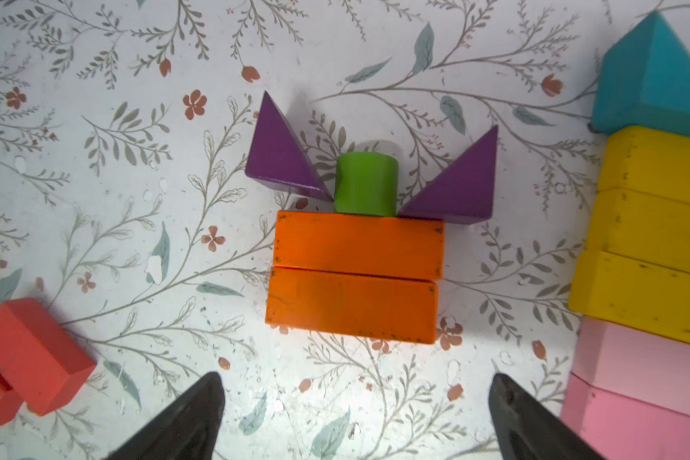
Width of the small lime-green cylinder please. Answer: 33 mm.
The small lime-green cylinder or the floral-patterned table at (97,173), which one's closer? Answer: The small lime-green cylinder.
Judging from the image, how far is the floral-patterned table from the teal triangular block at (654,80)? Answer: 304 mm.
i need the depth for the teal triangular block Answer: 120 mm.
